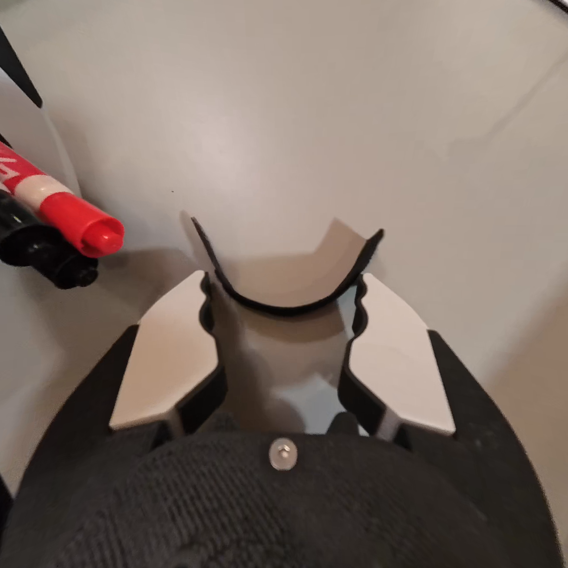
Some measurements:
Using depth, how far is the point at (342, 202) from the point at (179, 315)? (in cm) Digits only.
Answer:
11.8
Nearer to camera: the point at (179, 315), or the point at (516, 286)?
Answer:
point at (179, 315)
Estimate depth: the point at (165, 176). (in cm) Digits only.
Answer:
16.2
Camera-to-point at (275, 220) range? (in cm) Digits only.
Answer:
15.5
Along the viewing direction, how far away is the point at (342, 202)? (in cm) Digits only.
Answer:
15.6
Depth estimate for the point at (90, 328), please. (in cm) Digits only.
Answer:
14.5
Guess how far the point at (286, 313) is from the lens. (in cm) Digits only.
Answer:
14.3
